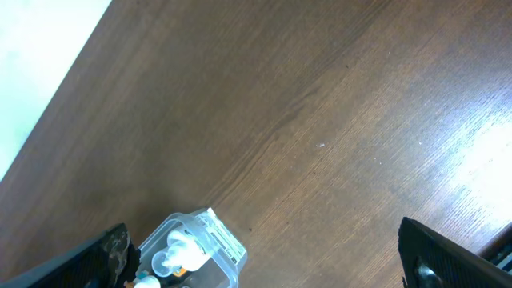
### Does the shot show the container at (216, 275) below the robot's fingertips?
Yes.

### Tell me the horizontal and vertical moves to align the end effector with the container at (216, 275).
To line the gripper up with the container, it should move 6.5 cm to the left and 31.6 cm down.

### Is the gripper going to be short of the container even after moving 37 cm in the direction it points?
No.

